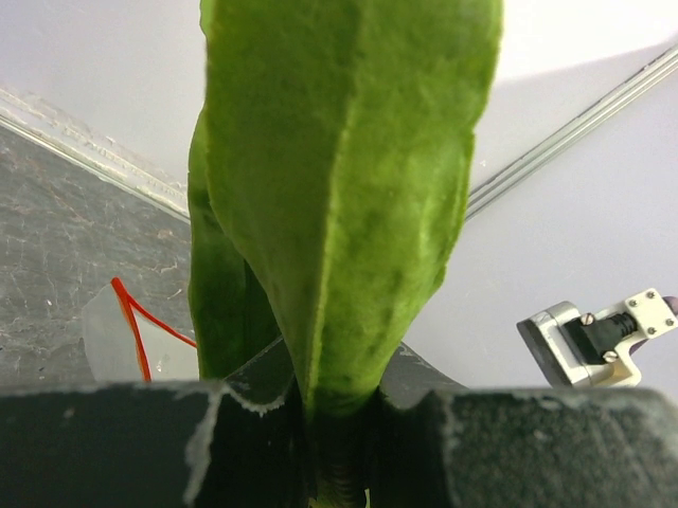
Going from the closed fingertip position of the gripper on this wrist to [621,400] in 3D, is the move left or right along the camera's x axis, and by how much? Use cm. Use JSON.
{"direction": "right", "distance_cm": 2.5}

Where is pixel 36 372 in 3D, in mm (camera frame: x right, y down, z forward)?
(-240, 92, 318)

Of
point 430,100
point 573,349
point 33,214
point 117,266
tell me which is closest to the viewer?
point 430,100

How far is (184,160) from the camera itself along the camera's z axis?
0.615 meters

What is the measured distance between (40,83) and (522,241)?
2.718 feet

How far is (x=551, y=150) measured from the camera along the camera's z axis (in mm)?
878

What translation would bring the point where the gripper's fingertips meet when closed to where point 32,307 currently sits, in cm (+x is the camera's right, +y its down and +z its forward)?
(-26.4, 2.7, 19.9)

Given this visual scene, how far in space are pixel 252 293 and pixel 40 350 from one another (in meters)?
0.314

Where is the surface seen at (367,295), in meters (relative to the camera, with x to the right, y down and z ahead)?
(0.003, 0.007, 0.065)

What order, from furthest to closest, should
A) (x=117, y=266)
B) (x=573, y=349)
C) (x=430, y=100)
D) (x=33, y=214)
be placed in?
1. (x=117, y=266)
2. (x=33, y=214)
3. (x=573, y=349)
4. (x=430, y=100)

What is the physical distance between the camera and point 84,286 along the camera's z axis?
1.330ft

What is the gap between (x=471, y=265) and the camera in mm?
883

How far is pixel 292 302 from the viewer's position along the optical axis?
0.226ft

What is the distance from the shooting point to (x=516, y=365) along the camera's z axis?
0.759 meters

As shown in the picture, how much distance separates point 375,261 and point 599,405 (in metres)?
0.035

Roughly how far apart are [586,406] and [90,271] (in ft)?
1.582

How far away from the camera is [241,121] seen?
6.1 cm

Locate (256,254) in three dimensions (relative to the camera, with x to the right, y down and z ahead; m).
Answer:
(-0.015, 0.000, 0.071)

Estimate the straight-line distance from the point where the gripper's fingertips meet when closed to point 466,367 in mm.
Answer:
725

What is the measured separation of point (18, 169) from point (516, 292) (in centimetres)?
79.8

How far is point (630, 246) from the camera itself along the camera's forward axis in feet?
2.443

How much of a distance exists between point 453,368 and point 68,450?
84.6 centimetres

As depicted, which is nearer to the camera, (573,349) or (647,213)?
(573,349)

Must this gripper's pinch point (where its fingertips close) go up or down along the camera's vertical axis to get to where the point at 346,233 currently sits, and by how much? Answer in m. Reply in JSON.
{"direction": "up", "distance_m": 0.022}

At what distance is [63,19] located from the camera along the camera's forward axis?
1.456 feet

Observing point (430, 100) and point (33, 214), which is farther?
point (33, 214)

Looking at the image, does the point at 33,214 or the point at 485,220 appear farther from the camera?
the point at 485,220
